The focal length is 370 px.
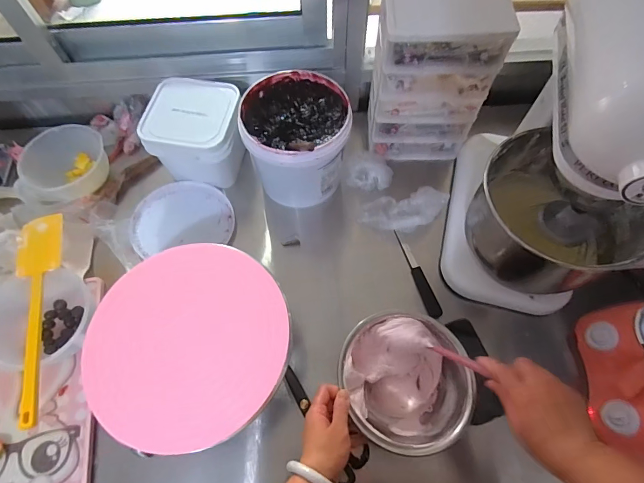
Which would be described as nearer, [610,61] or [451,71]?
[610,61]

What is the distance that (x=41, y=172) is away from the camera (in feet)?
2.425

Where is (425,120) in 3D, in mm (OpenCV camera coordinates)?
(205, -239, 734)

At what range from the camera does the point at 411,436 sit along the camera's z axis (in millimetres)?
559

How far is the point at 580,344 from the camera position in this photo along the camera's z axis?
61.4 cm

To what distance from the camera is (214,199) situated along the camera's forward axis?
0.772 m

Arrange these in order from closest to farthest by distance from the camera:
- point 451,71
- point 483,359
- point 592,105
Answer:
point 592,105
point 483,359
point 451,71

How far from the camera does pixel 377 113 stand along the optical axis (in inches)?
28.13

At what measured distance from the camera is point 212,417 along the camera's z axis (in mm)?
495

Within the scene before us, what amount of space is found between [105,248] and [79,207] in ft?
0.289

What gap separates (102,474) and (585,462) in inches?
25.20

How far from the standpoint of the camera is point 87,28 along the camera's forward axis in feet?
2.461

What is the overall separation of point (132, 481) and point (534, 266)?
69.3 cm

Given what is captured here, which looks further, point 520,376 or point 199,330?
point 199,330

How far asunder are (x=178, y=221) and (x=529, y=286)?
0.651 meters

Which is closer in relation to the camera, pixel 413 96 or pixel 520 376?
pixel 520 376

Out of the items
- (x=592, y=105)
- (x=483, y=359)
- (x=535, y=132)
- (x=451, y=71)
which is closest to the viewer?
(x=592, y=105)

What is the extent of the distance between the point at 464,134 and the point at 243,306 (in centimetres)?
55.8

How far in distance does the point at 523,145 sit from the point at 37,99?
1.005m

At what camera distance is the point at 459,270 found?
68.2 centimetres

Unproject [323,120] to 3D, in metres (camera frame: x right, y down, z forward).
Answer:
(0.003, -0.220, 0.671)

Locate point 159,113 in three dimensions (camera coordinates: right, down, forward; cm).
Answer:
(-31.3, -24.6, 71.2)

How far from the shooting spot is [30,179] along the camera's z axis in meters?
0.721
